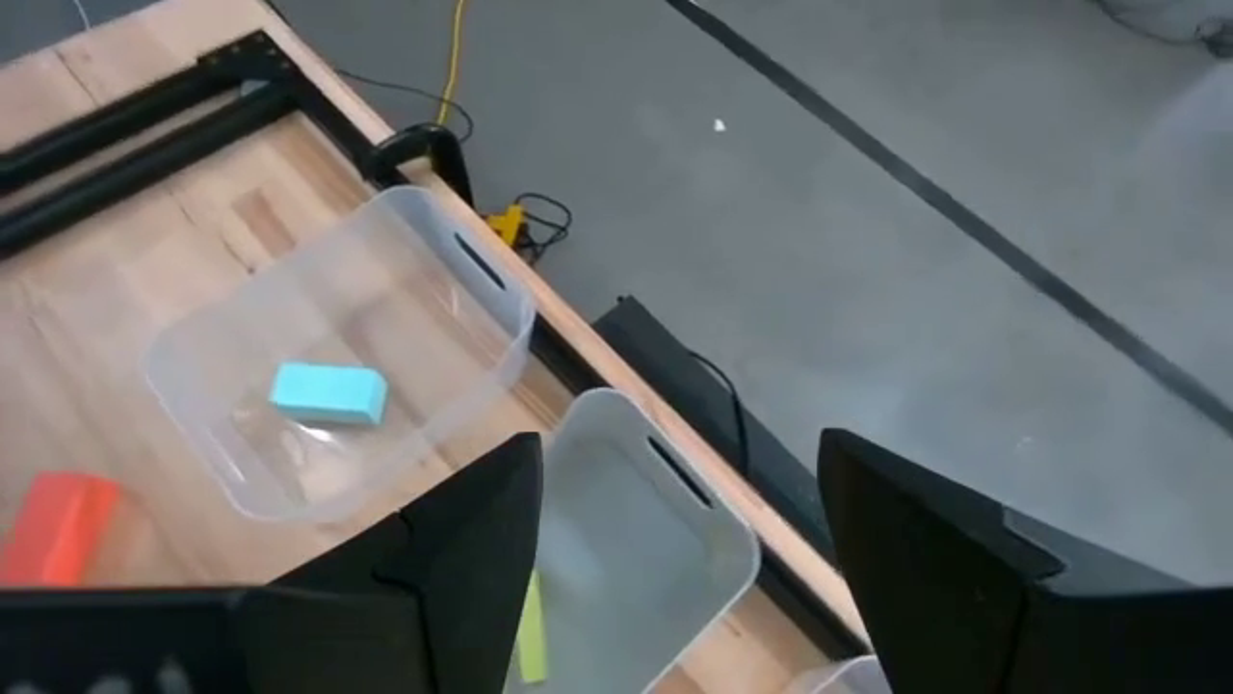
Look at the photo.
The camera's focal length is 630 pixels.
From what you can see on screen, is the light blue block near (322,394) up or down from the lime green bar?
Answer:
Up.
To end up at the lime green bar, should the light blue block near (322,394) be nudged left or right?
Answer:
Right.
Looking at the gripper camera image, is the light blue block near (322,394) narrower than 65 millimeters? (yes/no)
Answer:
Yes.
